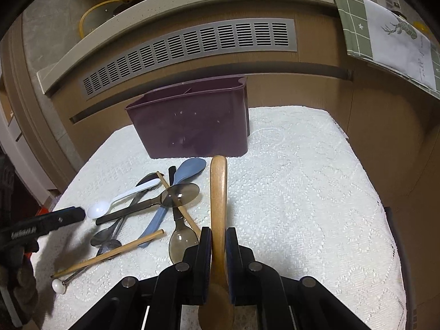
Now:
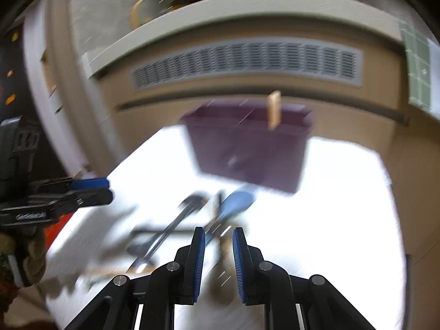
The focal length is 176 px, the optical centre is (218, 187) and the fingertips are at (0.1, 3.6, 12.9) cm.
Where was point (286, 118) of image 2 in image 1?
[222, 84]
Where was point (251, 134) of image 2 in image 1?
[193, 108]
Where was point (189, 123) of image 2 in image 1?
[132, 112]
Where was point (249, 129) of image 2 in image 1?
[189, 101]
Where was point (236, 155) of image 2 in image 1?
[183, 135]
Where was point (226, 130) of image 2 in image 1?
[169, 110]
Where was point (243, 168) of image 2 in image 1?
[191, 145]
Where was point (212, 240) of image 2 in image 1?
[167, 212]
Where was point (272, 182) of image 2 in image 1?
[221, 149]
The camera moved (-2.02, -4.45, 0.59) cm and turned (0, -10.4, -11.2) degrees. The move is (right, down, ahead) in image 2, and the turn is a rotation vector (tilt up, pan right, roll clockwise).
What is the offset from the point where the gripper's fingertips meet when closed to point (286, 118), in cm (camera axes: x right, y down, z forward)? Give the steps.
Same point in image 1: (222, 84)
Lens distortion: too large to triangulate
Estimated depth ~ 23.3 cm
Right of the camera ~ 10.0 cm
Down from the camera ~ -10.2 cm
From the fingertips = (right, down, depth) - fingertips = (10.0, -10.2, 23.3) - (0.1, 3.6, 12.9) = (9.9, -13.8, 10.4) cm
Between the fingers? no
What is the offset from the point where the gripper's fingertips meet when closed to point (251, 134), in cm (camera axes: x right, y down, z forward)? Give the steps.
Same point in image 1: (193, 108)
Lens distortion: too large to triangulate
Estimated depth ~ 20.1 cm
Right of the camera ~ 3.9 cm
Down from the camera ~ -6.3 cm
From the fingertips = (right, down, depth) - fingertips = (3.9, -6.3, 20.1) - (0.1, 3.6, 12.9) = (3.8, -9.9, 7.2) cm
Between the fingers? no
